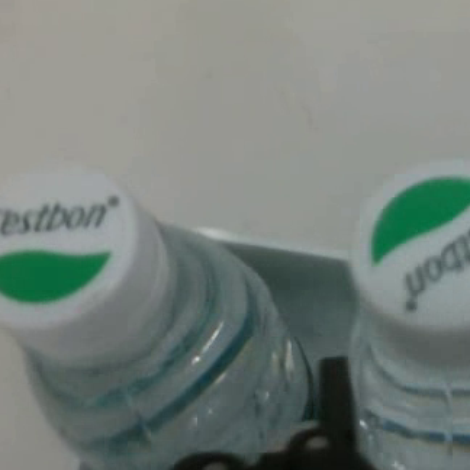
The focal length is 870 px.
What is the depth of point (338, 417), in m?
0.155
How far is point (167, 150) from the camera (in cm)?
37.9
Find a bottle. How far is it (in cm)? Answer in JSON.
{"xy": [164, 356], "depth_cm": 16.2}
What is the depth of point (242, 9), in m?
0.401
